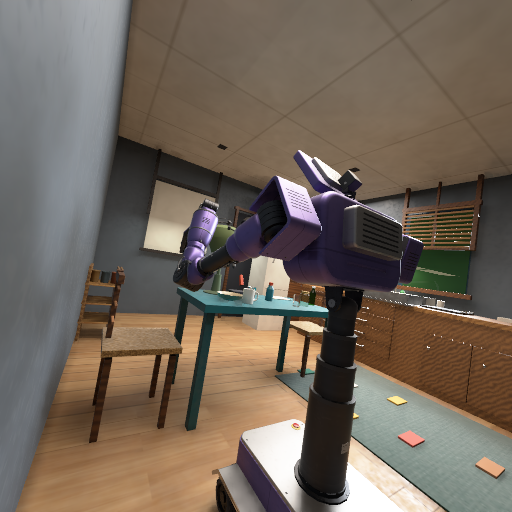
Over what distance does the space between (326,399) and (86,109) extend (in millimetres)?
1259

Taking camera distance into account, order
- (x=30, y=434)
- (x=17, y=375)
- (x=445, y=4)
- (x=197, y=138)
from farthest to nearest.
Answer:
(x=197, y=138) > (x=445, y=4) > (x=30, y=434) > (x=17, y=375)

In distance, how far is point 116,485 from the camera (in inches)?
41.42

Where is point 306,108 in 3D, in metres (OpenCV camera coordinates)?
(0.508, -1.485, 2.429)

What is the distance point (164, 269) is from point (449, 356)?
3988mm

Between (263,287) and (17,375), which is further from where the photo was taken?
(263,287)

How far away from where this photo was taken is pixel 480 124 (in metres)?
2.264

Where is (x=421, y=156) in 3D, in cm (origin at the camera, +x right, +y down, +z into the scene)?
(201.8, -121.3, 294.2)

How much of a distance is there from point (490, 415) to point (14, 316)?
11.020 feet

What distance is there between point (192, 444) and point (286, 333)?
4.587 feet

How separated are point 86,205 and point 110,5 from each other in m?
0.838

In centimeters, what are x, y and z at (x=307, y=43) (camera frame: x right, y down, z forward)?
(37.4, -154.2, 175.1)

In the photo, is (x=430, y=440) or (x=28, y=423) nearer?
(x=28, y=423)

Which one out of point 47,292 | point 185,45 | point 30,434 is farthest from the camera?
point 185,45

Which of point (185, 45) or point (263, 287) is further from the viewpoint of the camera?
point (263, 287)

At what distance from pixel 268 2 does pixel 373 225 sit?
1673mm

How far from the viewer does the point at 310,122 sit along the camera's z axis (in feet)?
8.655

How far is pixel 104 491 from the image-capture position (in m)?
1.018

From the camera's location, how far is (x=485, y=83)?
6.030 feet

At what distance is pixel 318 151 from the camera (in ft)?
10.540

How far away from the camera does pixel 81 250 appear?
4.820 ft

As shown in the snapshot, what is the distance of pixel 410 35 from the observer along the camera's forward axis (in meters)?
1.583

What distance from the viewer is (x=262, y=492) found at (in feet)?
2.967
